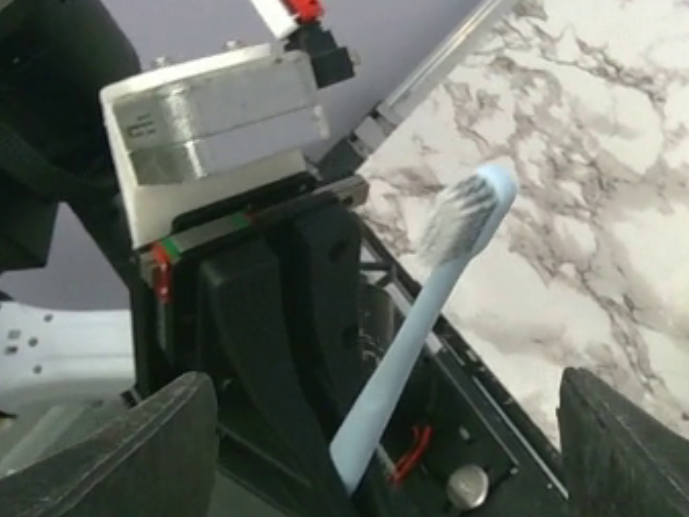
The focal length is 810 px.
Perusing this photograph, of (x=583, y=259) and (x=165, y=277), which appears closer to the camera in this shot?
(x=165, y=277)

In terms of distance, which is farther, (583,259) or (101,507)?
(583,259)

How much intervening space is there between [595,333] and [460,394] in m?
0.105

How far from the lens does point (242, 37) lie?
68.3 cm

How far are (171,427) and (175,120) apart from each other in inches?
3.39

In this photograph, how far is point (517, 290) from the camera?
1.894 ft

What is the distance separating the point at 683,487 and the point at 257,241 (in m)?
0.170

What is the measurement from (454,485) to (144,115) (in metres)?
0.409

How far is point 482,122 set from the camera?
661mm

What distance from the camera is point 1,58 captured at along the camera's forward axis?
0.243m

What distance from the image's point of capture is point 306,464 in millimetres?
256

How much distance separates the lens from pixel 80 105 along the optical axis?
0.263 m

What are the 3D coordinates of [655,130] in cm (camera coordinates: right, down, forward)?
(22.4, -9.2, 56.3)

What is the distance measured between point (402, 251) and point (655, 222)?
8.08 inches

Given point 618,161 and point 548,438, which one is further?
point 618,161

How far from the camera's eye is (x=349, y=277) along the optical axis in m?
0.259

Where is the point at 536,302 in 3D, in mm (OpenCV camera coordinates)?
(137, 32, 565)

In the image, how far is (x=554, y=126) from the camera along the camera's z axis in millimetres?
617

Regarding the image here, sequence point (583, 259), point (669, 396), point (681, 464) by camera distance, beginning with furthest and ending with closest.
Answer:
point (583, 259), point (669, 396), point (681, 464)

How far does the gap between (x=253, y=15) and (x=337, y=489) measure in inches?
19.77

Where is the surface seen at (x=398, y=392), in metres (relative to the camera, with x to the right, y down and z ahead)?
(0.016, 0.038, 0.225)

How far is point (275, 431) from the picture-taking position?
254 mm

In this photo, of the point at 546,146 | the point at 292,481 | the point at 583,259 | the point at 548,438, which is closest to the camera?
the point at 292,481
